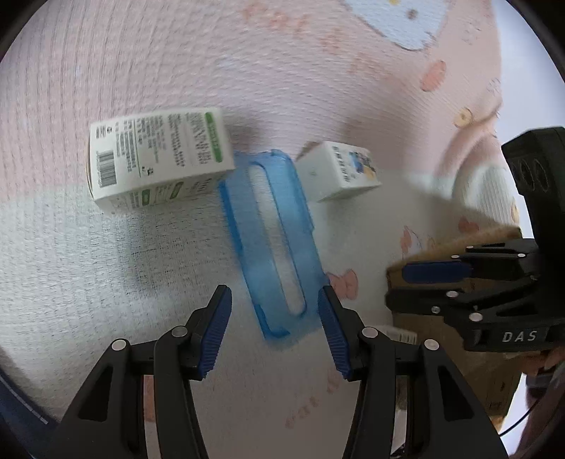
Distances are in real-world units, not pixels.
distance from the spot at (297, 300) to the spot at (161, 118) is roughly 15 centimeters
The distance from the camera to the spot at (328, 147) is 16 centimeters.
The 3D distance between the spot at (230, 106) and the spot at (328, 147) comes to 8 centimeters.
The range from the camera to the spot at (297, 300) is 16 centimeters.
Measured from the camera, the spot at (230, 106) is 13 centimeters away.
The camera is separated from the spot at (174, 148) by 10 centimeters.
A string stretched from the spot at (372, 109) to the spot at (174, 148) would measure 23 centimeters.
